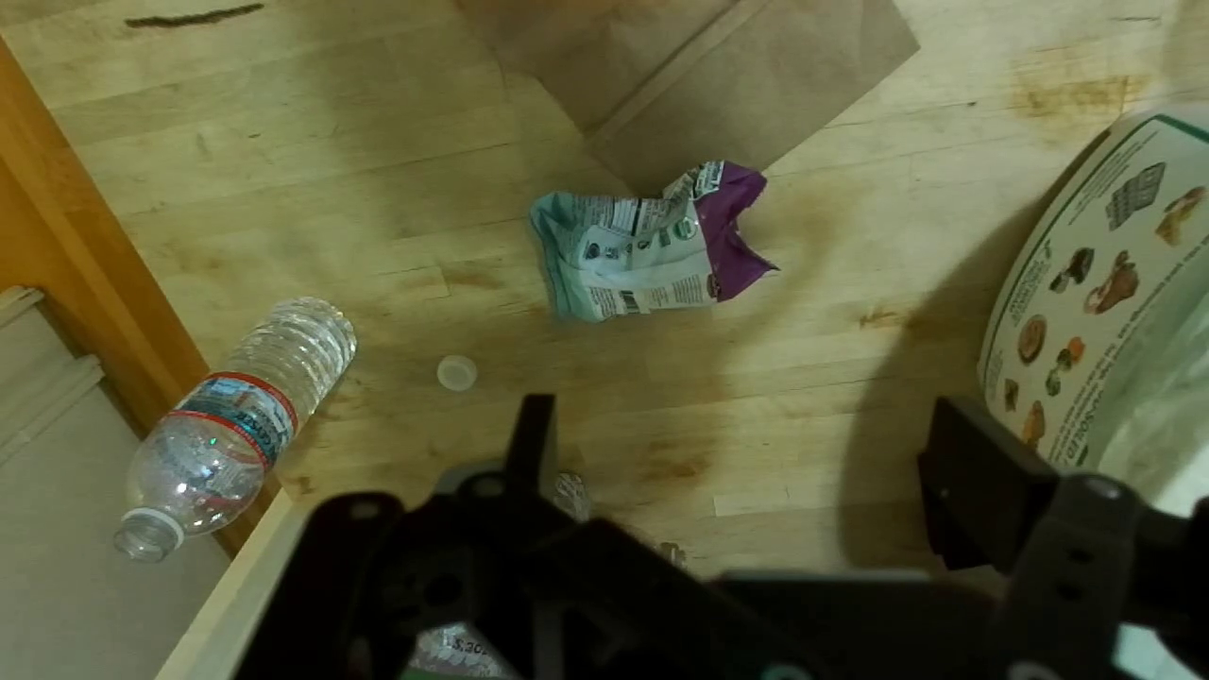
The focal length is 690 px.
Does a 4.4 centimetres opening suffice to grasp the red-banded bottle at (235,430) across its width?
no
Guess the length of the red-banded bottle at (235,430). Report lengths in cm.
19.4 centimetres
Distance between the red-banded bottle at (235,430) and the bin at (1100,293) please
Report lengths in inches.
17.3 inches
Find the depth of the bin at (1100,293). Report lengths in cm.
33.0 centimetres
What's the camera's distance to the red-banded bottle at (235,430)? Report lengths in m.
0.367 metres
